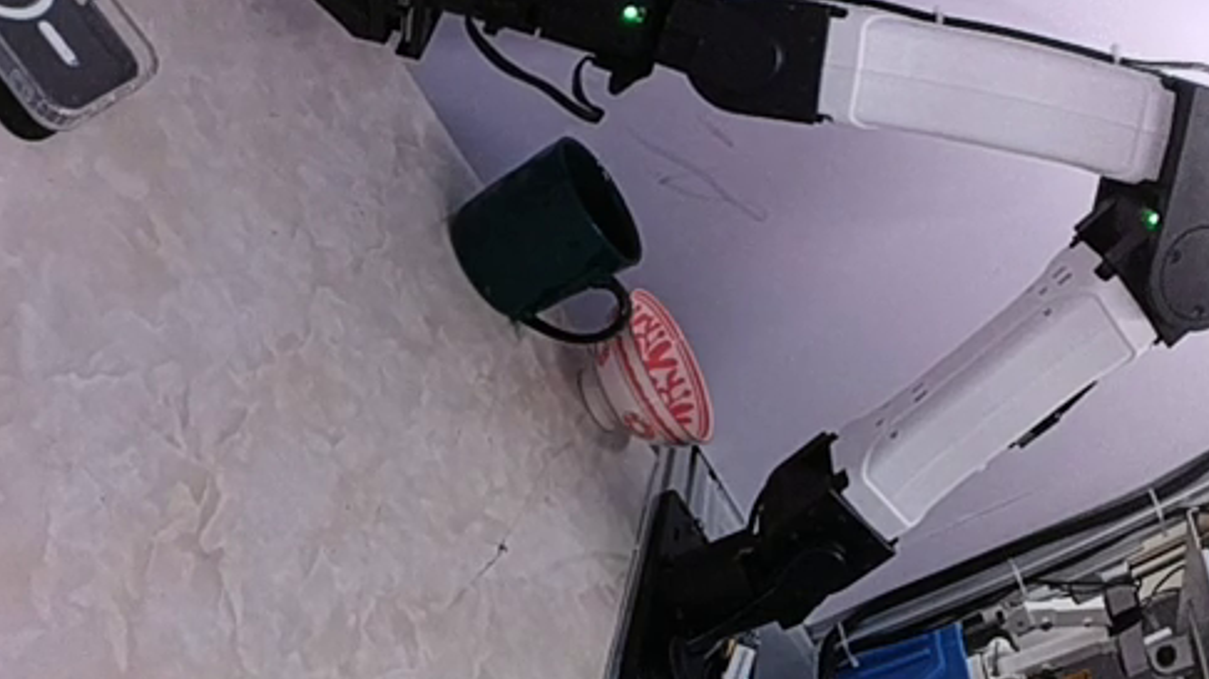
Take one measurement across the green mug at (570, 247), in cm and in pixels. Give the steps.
Physical size ≈ 10.8 cm
Edge pixels: (489, 301), (629, 210)
Apparent size = √((629 - 489)² + (301 - 210)²) = 167 px
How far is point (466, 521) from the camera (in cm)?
41.4
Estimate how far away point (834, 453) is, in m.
0.487
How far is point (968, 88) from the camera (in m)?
0.367
